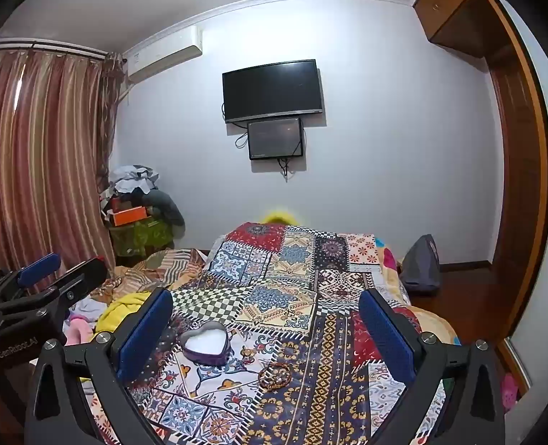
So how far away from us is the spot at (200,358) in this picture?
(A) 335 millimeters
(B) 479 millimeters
(A)
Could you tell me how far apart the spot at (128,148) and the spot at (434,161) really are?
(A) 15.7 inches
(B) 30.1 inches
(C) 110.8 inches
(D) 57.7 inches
(C)
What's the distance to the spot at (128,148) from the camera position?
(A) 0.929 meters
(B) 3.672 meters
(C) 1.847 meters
(C)
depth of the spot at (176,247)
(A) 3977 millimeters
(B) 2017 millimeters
(B)
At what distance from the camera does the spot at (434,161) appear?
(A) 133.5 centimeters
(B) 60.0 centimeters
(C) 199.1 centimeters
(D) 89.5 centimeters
(A)
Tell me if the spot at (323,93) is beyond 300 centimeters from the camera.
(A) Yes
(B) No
(B)
